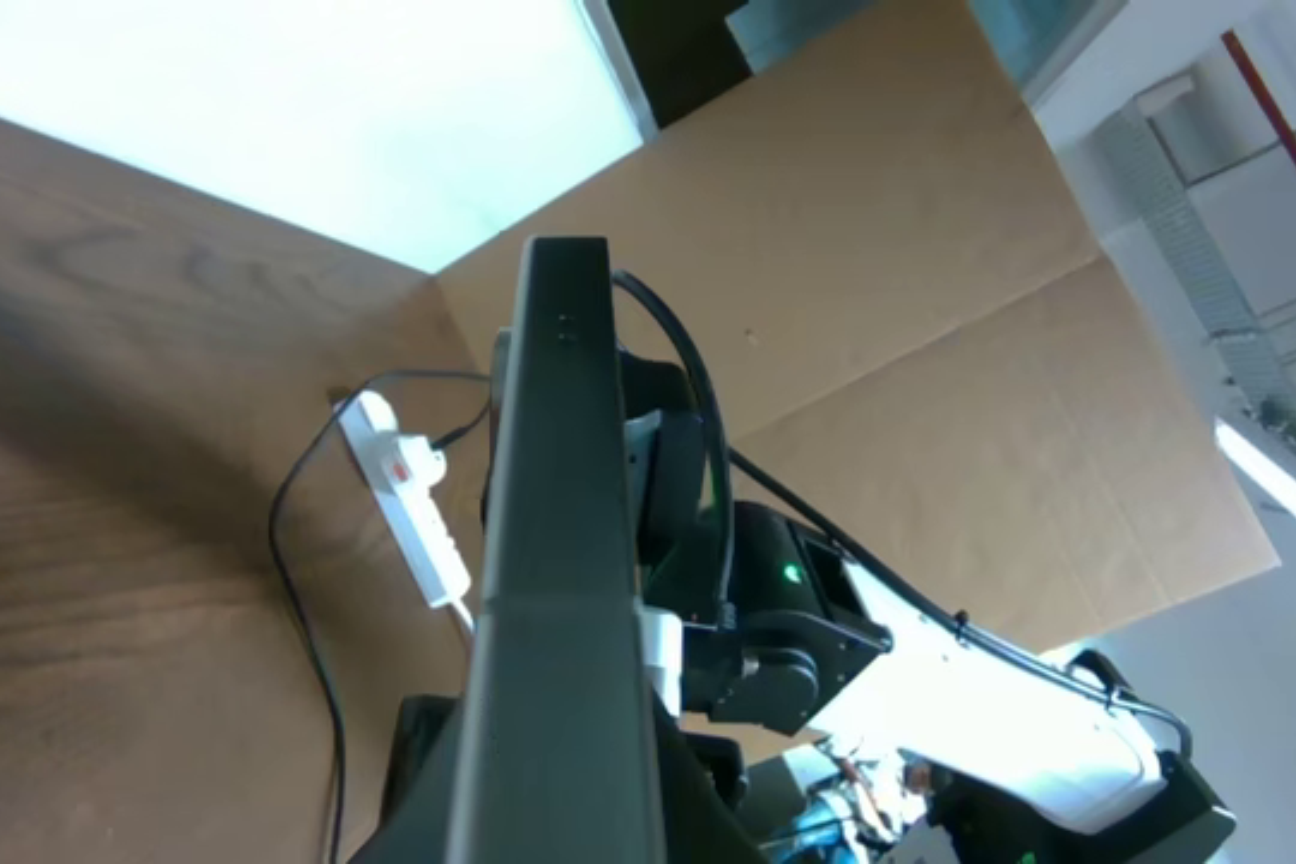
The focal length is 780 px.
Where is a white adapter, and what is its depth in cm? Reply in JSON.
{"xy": [402, 466], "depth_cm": 68.0}
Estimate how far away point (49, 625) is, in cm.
36.8
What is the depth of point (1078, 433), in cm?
94.6
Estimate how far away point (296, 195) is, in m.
0.77
